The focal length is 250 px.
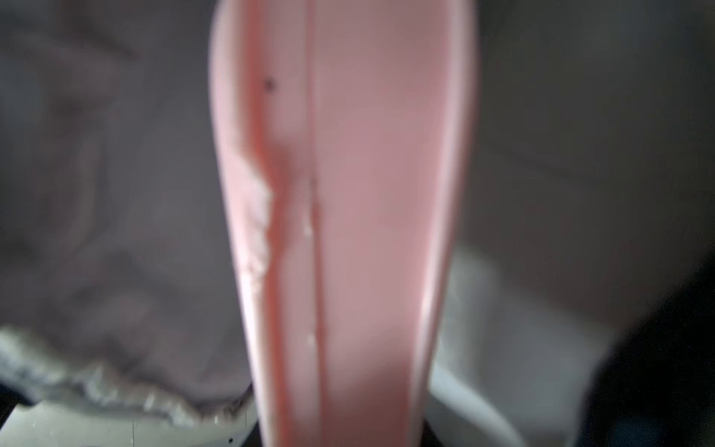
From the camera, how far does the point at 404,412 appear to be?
63 millimetres

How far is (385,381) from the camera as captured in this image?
67 millimetres

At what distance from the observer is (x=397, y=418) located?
0.065 meters

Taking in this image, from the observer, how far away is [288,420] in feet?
0.206
